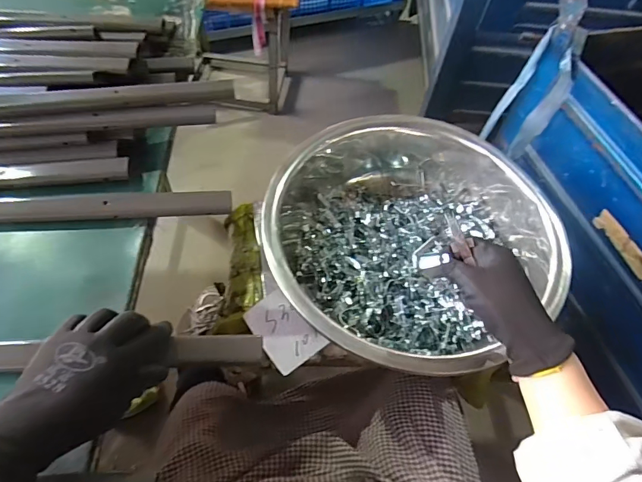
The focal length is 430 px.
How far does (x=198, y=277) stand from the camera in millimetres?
1333

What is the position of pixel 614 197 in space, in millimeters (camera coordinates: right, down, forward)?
(466, -68, 679)

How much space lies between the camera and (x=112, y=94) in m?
0.510

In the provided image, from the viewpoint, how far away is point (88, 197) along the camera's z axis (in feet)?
1.582

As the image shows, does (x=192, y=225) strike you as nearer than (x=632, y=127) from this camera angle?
No

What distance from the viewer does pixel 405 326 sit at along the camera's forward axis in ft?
1.807

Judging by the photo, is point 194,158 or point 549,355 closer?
point 549,355

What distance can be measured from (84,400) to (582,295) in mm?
812

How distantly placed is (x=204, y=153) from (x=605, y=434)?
138.3 cm

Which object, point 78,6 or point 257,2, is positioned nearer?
point 78,6

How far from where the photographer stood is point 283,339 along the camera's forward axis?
56.1cm

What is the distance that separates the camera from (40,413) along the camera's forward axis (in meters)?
0.316

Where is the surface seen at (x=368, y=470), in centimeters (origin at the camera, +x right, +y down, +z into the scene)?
(5.8, 27.9, 52.0)

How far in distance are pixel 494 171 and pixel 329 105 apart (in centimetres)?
114.3

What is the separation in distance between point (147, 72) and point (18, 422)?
46.2 centimetres

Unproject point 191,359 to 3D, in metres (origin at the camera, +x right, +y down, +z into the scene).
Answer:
(-0.122, 0.111, 0.403)

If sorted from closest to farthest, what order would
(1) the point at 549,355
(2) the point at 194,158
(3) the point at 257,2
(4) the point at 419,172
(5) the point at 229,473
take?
(1) the point at 549,355 < (5) the point at 229,473 < (4) the point at 419,172 < (3) the point at 257,2 < (2) the point at 194,158

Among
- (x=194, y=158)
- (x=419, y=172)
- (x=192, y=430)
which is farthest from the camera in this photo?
(x=194, y=158)

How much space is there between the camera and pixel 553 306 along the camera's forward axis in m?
0.517

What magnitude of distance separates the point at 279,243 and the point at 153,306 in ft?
2.868

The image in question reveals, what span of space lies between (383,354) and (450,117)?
46.78 inches

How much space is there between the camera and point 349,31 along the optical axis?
6.838 feet

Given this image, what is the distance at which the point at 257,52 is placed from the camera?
153.4 cm
